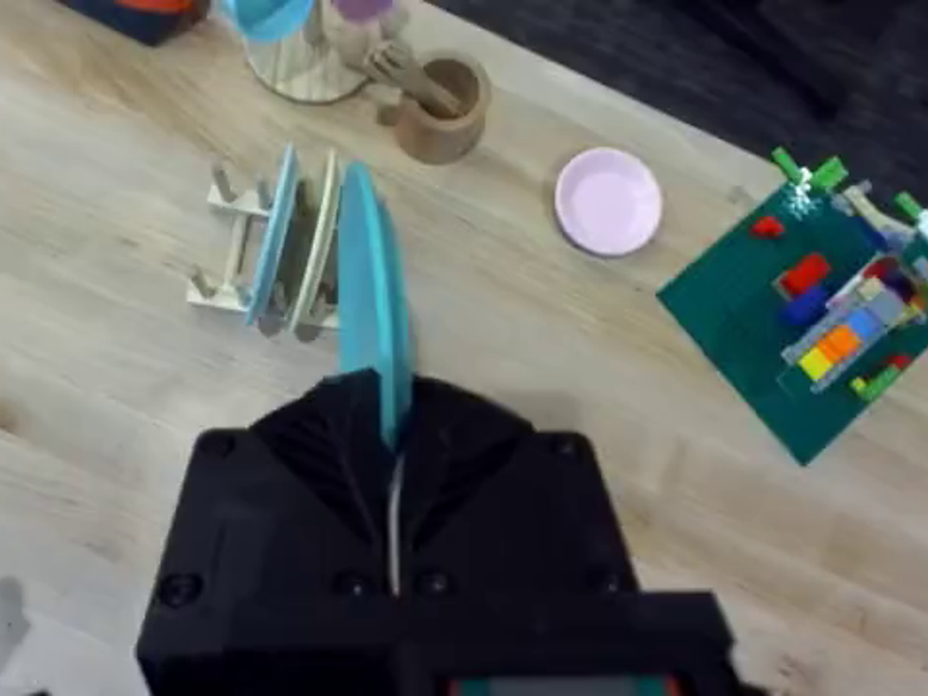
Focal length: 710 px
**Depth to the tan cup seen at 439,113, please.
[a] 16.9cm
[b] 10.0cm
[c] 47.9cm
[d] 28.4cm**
[c]

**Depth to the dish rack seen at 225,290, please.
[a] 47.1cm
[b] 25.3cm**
[a]

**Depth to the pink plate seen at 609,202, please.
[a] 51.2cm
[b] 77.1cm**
[a]

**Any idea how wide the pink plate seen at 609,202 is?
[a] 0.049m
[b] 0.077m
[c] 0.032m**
[b]

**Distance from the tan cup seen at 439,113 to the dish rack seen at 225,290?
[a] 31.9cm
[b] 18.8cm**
[b]

